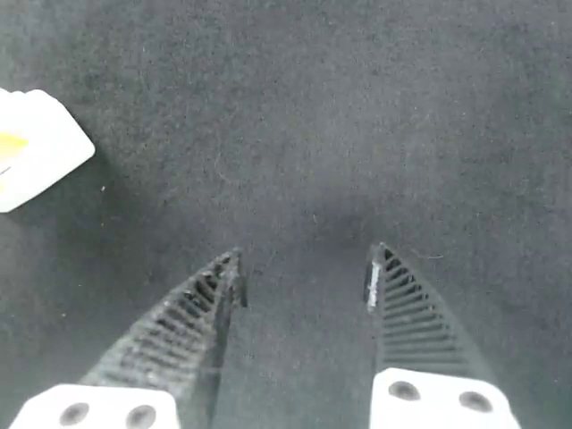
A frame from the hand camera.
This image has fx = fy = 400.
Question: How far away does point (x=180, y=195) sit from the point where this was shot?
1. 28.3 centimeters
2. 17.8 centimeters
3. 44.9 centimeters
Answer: 2

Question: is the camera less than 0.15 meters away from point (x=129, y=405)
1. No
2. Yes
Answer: 2

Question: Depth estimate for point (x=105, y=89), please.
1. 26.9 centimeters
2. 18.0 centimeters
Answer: 2

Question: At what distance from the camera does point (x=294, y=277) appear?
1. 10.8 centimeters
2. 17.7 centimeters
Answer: 2

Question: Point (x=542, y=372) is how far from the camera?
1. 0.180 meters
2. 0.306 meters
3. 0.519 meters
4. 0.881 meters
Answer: 1

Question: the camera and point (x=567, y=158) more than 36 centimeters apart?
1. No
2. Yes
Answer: 1

